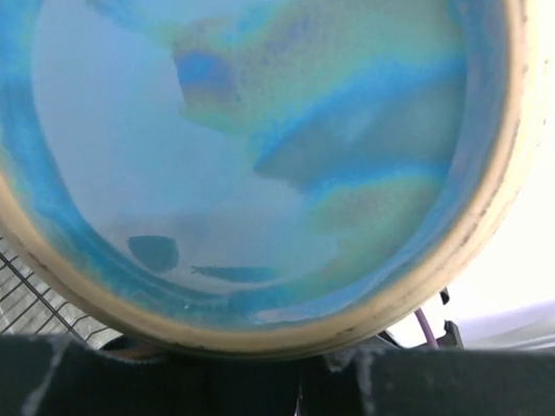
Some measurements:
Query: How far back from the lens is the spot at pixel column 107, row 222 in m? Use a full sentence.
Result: The depth of the spot at pixel column 107, row 222 is 0.066 metres.
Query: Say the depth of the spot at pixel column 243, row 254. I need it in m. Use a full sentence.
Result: Measured from the camera, the spot at pixel column 243, row 254 is 0.064 metres away.
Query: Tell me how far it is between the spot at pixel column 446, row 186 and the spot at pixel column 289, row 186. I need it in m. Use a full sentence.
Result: A straight line from the spot at pixel column 446, row 186 to the spot at pixel column 289, row 186 would be 0.025 metres long.
